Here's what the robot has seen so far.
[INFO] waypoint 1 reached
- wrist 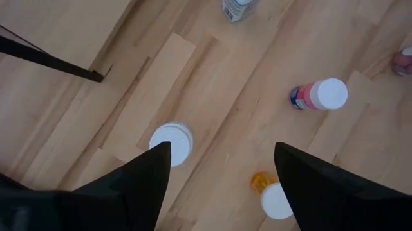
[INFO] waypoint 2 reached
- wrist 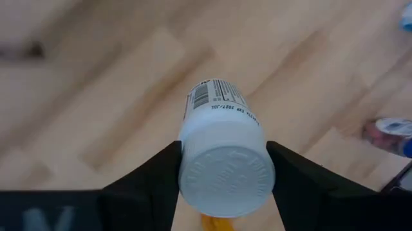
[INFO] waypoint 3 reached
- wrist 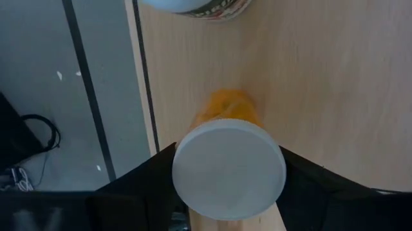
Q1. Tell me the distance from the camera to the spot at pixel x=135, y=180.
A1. 65 millimeters

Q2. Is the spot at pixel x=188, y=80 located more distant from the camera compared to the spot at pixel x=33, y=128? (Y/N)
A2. N

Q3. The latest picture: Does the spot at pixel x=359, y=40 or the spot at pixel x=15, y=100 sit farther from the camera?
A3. The spot at pixel x=15, y=100

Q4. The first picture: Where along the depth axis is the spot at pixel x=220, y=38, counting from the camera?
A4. 317 millimeters

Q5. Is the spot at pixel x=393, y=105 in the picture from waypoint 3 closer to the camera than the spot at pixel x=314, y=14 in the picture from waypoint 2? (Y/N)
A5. Y

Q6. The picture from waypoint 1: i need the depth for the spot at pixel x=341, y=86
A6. 251 millimeters

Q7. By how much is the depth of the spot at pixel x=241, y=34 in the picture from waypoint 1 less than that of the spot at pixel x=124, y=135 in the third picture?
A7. 1051 millimeters

